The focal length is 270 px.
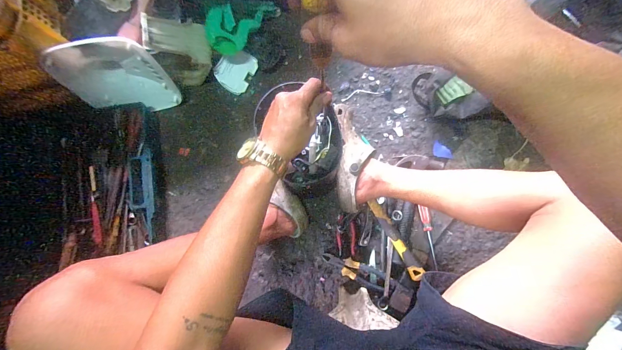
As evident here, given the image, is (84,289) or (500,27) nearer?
(500,27)

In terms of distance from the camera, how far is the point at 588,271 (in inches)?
14.22

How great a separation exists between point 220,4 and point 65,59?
1.200ft

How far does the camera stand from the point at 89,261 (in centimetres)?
35.1

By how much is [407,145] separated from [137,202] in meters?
0.727

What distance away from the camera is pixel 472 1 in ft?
0.516

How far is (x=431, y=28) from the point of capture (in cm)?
16.2

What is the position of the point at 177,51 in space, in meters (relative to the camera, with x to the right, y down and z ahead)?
(-0.311, -0.287, 0.637)

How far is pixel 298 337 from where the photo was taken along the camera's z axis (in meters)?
0.406

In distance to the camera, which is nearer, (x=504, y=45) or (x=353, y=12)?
(x=504, y=45)

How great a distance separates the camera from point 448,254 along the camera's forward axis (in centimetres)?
69.9

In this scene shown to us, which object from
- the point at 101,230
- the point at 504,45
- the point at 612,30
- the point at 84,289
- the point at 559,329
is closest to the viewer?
the point at 504,45

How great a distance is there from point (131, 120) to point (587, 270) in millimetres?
949

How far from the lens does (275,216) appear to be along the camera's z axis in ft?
2.091

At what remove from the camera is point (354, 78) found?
78.4 centimetres

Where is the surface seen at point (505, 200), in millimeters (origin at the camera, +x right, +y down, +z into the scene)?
(332, 45, 469)

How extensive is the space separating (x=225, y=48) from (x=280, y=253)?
1.761ft

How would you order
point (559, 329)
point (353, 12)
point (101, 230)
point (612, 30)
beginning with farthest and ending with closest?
1. point (101, 230)
2. point (612, 30)
3. point (559, 329)
4. point (353, 12)

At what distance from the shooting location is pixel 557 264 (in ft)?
1.278

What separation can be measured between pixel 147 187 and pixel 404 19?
2.295 feet

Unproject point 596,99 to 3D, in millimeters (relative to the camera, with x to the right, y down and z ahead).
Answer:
(154, -40, 148)

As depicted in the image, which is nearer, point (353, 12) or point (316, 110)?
point (353, 12)

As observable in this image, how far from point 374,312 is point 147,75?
781 millimetres
